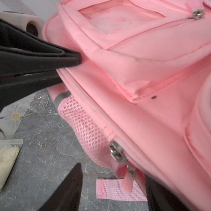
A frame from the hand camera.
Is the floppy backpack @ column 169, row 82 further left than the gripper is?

no

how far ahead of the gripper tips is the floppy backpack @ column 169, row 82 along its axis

0.027 m

